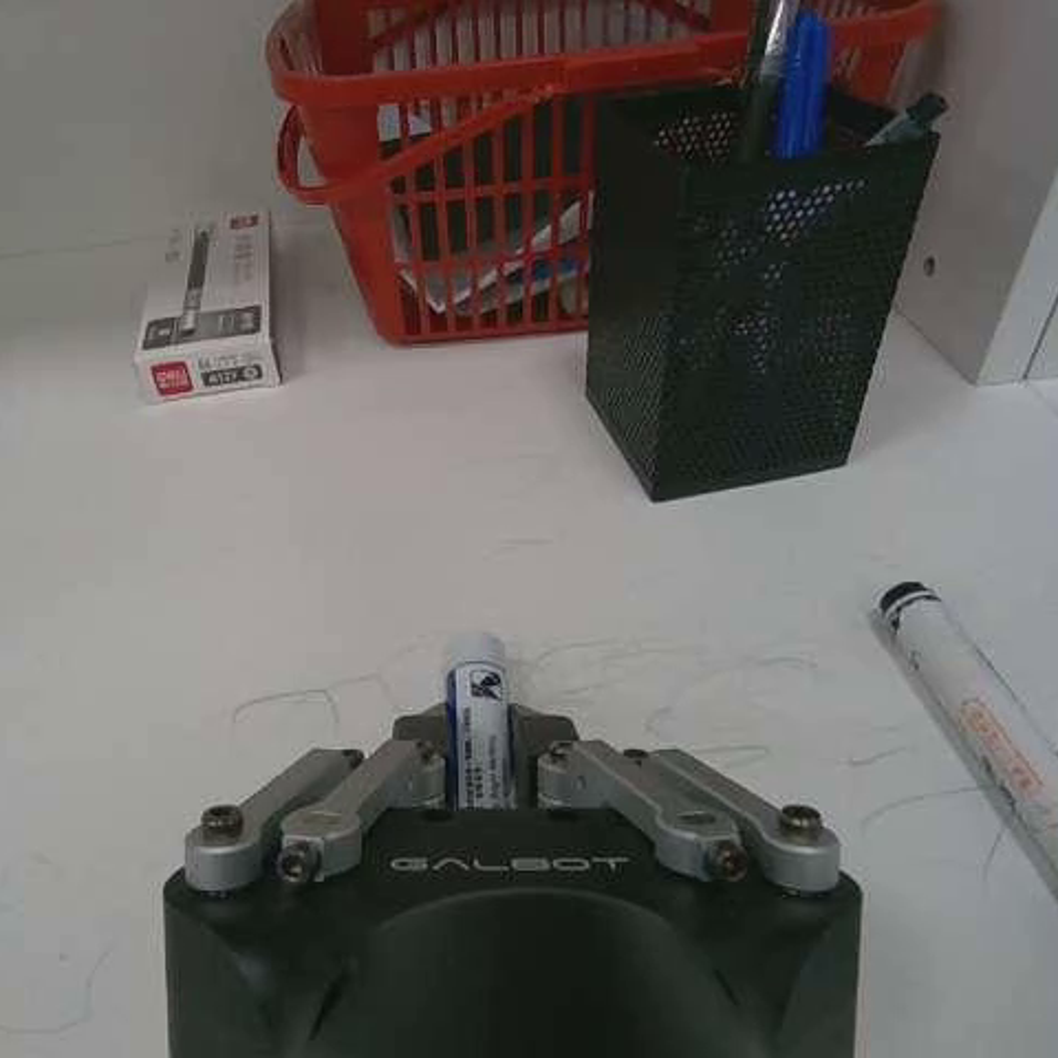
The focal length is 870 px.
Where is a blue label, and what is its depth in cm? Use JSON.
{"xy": [474, 679], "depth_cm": 21.0}
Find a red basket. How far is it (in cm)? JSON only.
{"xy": [470, 177], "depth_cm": 32.1}
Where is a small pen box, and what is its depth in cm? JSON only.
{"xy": [208, 336], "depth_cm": 36.2}
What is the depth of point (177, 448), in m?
0.342
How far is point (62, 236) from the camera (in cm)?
49.9
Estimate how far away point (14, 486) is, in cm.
33.3
